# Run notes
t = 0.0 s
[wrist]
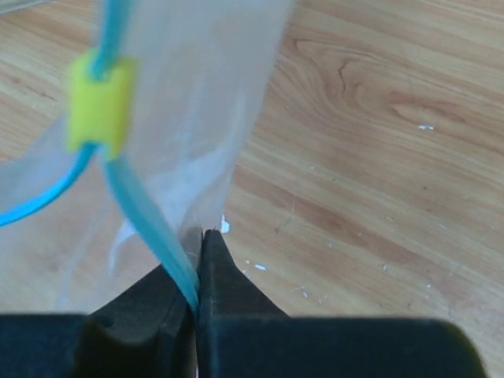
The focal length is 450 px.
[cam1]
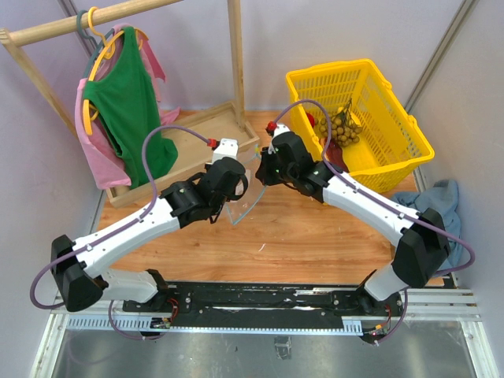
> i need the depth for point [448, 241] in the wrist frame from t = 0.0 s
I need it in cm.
Approx. 30 cm
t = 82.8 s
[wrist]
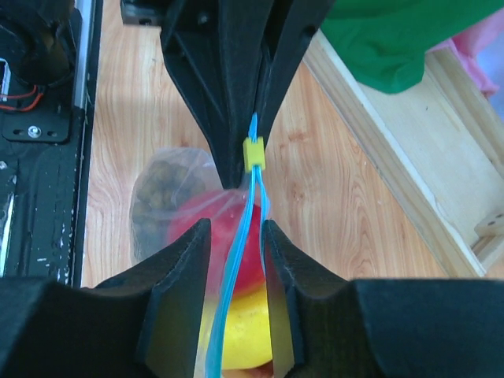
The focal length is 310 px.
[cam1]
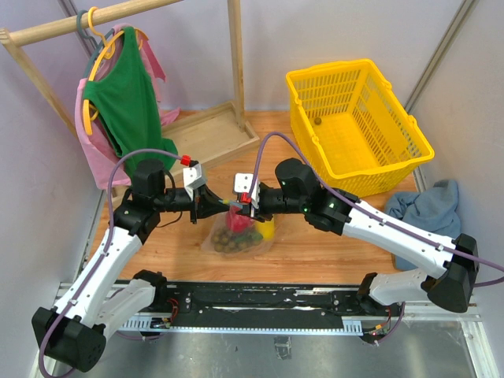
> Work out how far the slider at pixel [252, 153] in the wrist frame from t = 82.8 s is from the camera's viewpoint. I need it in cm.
Approx. 14 cm
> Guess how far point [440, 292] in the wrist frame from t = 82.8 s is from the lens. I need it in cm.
Approx. 3 cm
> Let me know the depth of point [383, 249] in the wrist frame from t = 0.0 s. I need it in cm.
Approx. 31 cm
